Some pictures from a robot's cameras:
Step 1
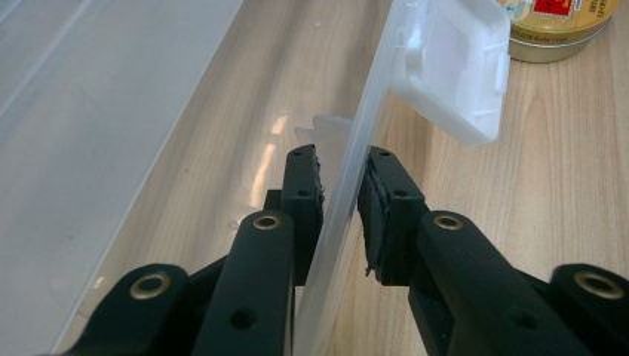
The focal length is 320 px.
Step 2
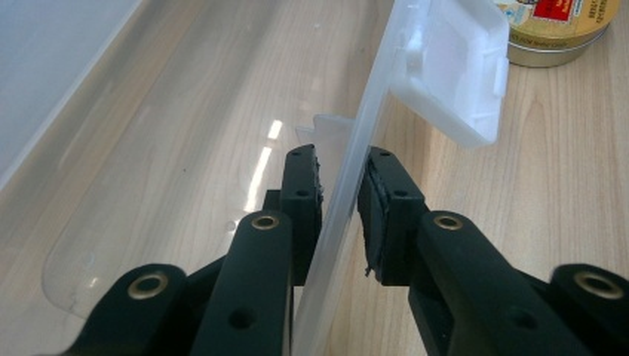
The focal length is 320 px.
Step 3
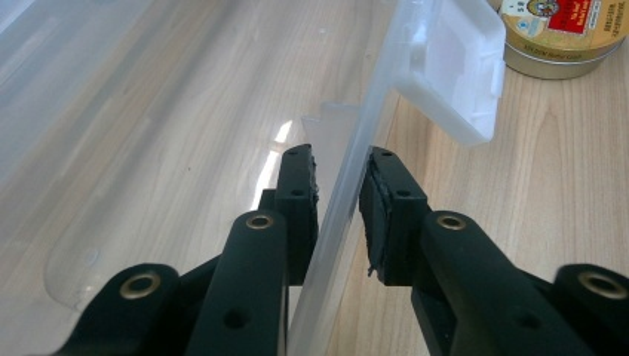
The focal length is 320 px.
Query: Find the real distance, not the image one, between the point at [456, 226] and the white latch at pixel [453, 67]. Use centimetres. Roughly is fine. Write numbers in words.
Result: eight centimetres
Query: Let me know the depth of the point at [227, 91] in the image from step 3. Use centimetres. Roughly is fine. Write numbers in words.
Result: twenty-four centimetres
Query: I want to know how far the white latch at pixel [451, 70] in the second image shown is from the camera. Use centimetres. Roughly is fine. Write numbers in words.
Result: thirteen centimetres
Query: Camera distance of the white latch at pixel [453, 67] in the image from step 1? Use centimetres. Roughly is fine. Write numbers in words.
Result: thirteen centimetres
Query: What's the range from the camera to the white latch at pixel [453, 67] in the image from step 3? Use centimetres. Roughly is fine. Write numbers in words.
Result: thirteen centimetres
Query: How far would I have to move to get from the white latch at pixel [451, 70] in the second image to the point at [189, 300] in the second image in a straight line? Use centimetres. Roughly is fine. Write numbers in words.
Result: thirteen centimetres
